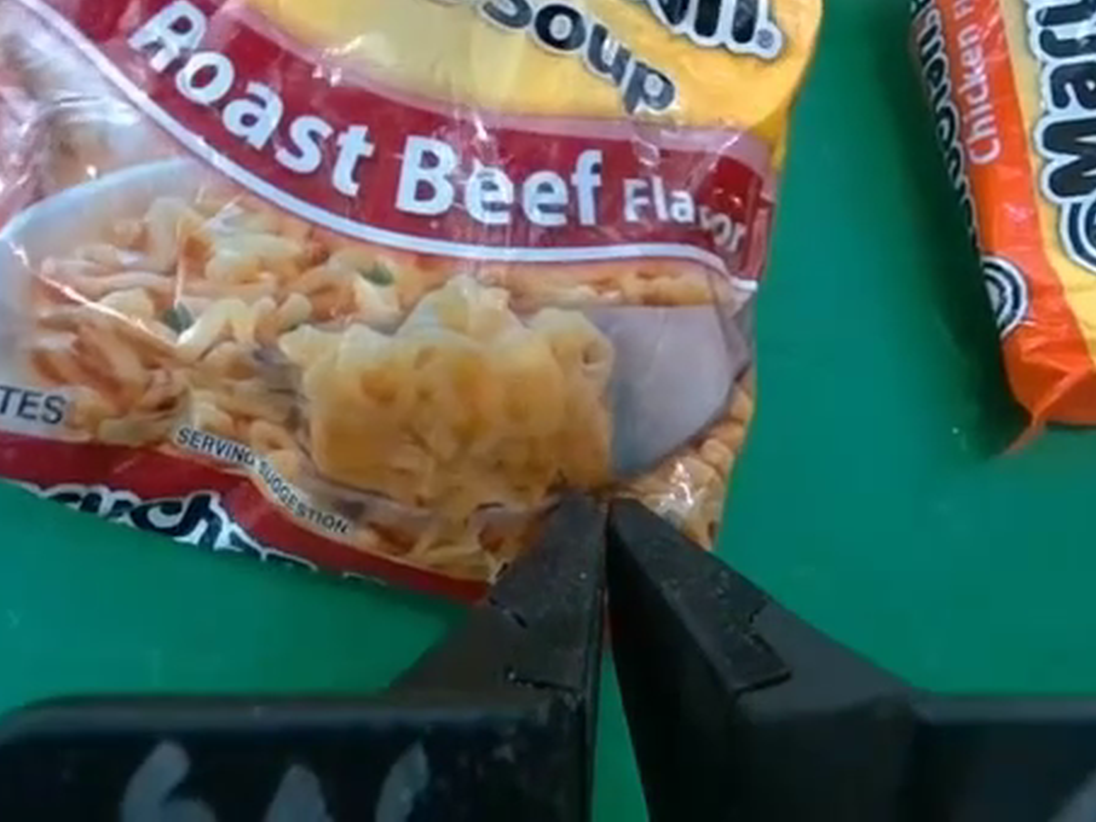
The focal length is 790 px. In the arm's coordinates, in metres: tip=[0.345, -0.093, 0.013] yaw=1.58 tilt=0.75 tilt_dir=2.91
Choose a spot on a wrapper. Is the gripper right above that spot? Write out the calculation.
Wrapper: at (332, 267)
Going straight down, the gripper lands at: (578, 548)
Gap right in the picture ≈ -0.039 m
Gap up in the picture ≈ 0.025 m
Picture right, in the arm's axes = (cos(yaw), sin(yaw)) = (cos(1.58), sin(1.58)) = (-0.009, 1.000)
Picture up, in the arm's axes = (-sin(yaw), cos(yaw)) = (-1.000, -0.009)
Move = gap right * picture right + gap up * picture up = -0.039 * (-0.009, 1.000) + 0.025 * (-1.000, -0.009) = (-0.025, -0.039) m
New position = tip + move = (0.345, -0.093) + (-0.025, -0.039) = (0.320, -0.132) m
Distance to move = sqrt((-0.025)^2 + (-0.039)^2) = 0.046 m
Lined up (within 0.02 m)? 0.046 >= 0.02, so no
